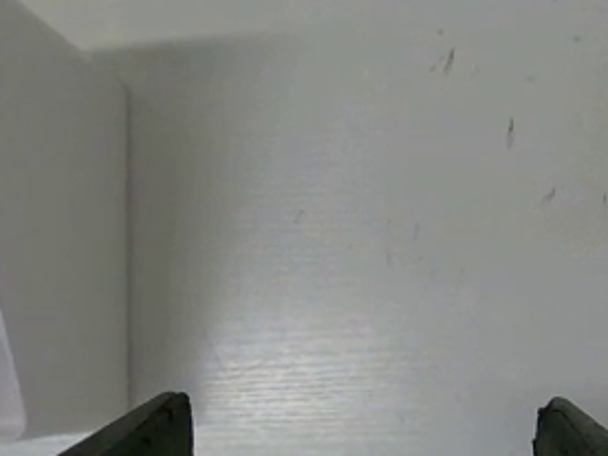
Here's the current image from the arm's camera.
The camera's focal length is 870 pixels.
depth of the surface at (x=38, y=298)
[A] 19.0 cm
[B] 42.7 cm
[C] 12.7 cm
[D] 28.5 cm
D
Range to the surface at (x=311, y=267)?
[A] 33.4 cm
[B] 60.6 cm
A
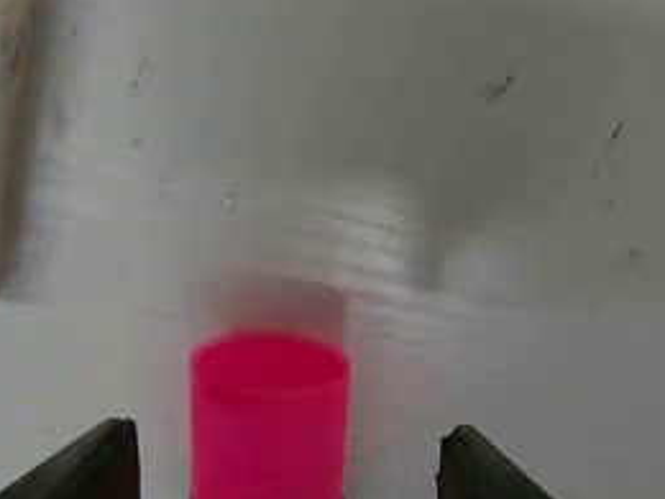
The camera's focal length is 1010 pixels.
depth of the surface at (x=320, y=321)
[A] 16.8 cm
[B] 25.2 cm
A
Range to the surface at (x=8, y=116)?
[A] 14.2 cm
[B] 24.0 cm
A
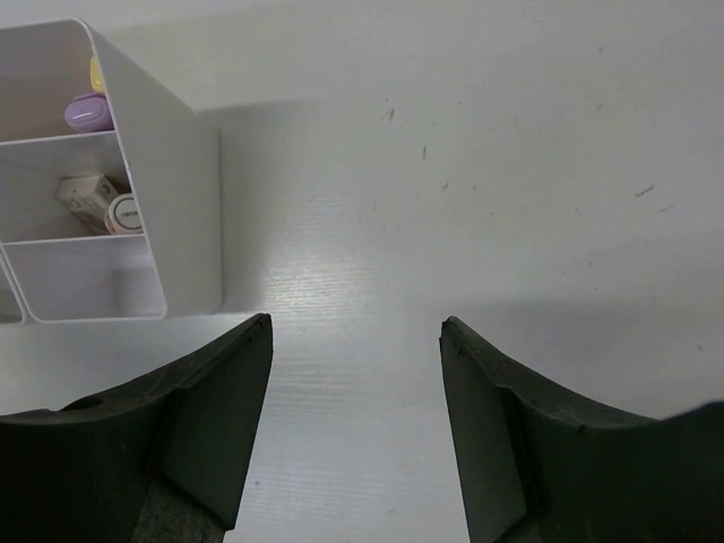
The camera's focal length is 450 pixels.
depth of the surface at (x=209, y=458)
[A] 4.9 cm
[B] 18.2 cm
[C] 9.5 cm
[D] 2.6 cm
C
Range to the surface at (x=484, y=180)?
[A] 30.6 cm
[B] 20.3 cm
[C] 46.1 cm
A
